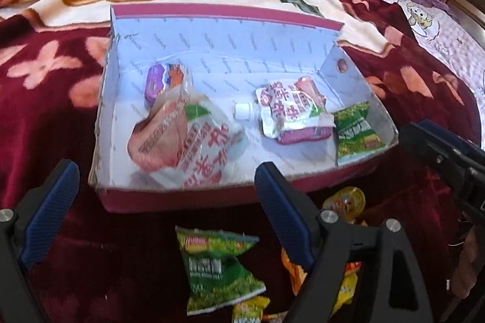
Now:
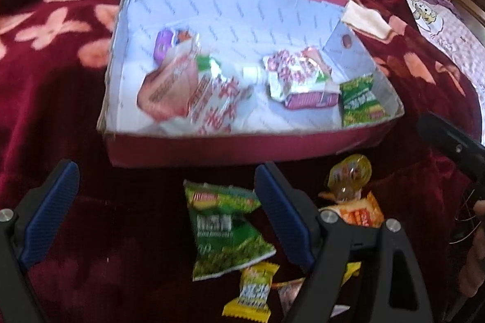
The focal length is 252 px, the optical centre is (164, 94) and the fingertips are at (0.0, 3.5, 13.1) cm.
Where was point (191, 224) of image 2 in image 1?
[184, 265]
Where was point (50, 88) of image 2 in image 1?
[42, 132]
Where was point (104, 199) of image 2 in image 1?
[100, 243]
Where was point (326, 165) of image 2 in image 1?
[319, 199]
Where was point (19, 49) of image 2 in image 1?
[12, 86]
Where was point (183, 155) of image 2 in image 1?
[174, 204]
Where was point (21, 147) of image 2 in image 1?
[17, 193]
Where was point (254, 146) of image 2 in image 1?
[244, 192]
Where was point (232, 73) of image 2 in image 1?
[222, 119]
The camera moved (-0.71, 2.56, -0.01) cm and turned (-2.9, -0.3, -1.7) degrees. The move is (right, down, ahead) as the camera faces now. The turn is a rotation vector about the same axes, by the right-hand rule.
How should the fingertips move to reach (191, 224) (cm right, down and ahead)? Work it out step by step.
Same point in image 1: (184, 265)
Lens distortion: too large to triangulate
Estimated depth: about 15.7 cm
Right of the camera: about 1.9 cm
Down from the camera: about 8.9 cm
From the fingertips = (right, down, depth) - fingertips = (1.9, 8.9, 15.7) - (0.0, 3.5, 13.1) = (1.9, 5.4, 2.6) cm
Would closing now pinch that exact spot? no
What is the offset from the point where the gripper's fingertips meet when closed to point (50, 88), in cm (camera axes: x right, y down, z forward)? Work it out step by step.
Same point in image 1: (42, 132)
Lens distortion: too large to triangulate
Estimated depth: about 20.6 cm
Right of the camera: about -10.1 cm
Down from the camera: about -0.6 cm
From the fingertips = (right, down, depth) - fingertips = (-10.1, -0.6, 20.6) - (0.0, 3.5, 13.1) = (-10.1, -4.1, 7.5) cm
Would closing now pinch that exact spot? no
